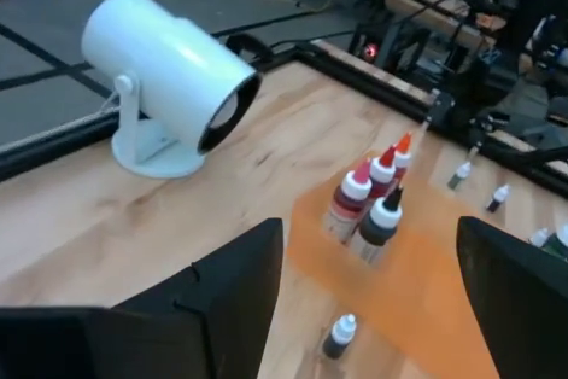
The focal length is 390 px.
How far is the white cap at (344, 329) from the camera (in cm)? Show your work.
Real size ~ 2.4 cm
Endpoints: (334, 340), (355, 319)
Apparent size = sqrt((355 - 334)**2 + (340 - 319)**2) = 30 px
Distance from the camera = focal length * real size / apparent size = 390 * 2.4 / 30 = 31.2 cm
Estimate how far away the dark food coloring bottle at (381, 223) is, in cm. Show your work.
Real size ~ 3.1 cm
Endpoints: (367, 215), (395, 231)
Apparent size = sqrt((395 - 367)**2 + (231 - 215)**2) = 32 px
Distance from the camera = focal length * real size / apparent size = 390 * 3.1 / 32 = 37.8 cm
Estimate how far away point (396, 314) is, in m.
0.349
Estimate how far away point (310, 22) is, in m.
3.849
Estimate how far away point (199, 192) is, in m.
0.439
